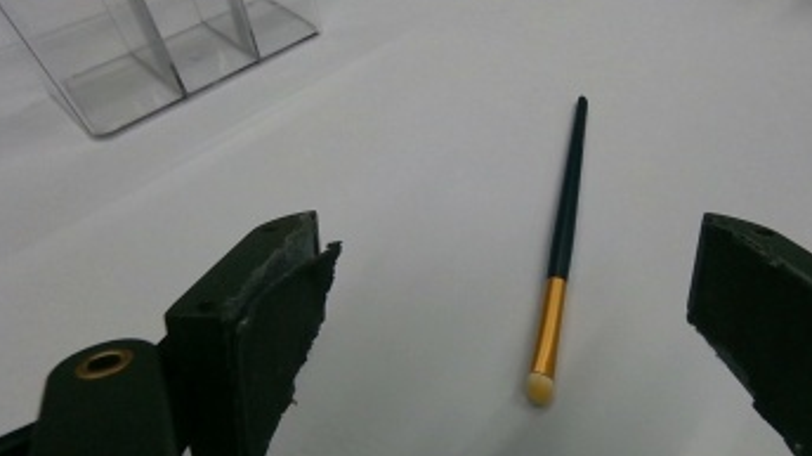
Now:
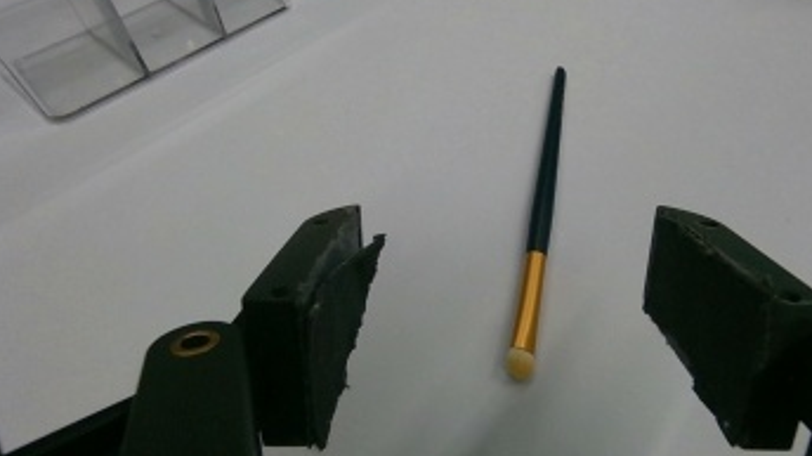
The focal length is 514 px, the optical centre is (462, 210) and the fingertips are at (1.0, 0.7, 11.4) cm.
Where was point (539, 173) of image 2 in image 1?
[560, 199]
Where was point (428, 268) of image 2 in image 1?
[444, 288]
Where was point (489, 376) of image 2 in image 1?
[506, 400]
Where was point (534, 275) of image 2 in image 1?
[555, 301]
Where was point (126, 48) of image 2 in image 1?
[166, 69]
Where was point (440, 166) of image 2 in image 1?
[459, 189]
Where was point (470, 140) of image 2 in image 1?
[492, 165]
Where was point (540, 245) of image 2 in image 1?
[561, 271]
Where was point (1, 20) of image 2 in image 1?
[52, 41]
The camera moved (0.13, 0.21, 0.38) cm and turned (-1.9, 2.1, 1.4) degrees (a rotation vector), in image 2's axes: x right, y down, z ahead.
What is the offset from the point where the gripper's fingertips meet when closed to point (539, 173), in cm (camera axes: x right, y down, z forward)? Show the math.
Match in image 1: (560, 199)
Lens distortion: small
Without the rotation = (560, 199) rotated by (1.9, -2.1, -1.4) degrees = (540, 180)
Parallax in y = 180 - 173 = 7 px, too small to triangulate
Depth by eye: about 20.5 cm
Right of the camera = (x - centre x) * depth / focal length = (539 - 462) * 20.5 / 514 = 3.1 cm
Down from the camera = (y - centre y) * depth / focal length = (173 - 210) * 20.5 / 514 = -1.5 cm
From the fingertips = (right, down, depth) - fingertips = (3.1, -1.5, 20.5) - (1.0, 0.7, 11.4) = (2.1, -2.2, 9.1) cm
Would closing now pinch that exact spot? no
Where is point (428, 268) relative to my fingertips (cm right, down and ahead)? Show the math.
Match in image 1: (444, 288)
Lens distortion: small
Without the rotation = (444, 288) rotated by (1.9, -2.1, -1.4) degrees = (427, 271)
Parallax in y = 271 - 268 = 3 px, too small to triangulate
Depth by eye: about 18.1 cm
Right of the camera = (x - centre x) * depth / focal length = (428 - 462) * 18.1 / 514 = -1.2 cm
Down from the camera = (y - centre y) * depth / focal length = (268 - 210) * 18.1 / 514 = 2.0 cm
From the fingertips = (right, down, depth) - fingertips = (-1.2, 2.0, 18.1) - (1.0, 0.7, 11.4) = (-2.2, 1.3, 6.7) cm
Would closing now pinch that exact spot? no
